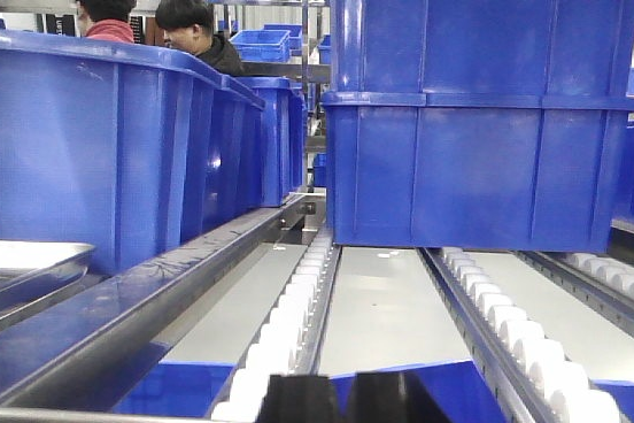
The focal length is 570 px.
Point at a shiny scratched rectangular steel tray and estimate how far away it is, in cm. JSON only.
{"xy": [13, 269], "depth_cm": 38.0}
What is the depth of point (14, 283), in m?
0.34
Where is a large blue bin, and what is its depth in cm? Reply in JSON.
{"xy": [89, 131], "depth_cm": 42.3}
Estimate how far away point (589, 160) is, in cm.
64.0
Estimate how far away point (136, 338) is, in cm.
30.1
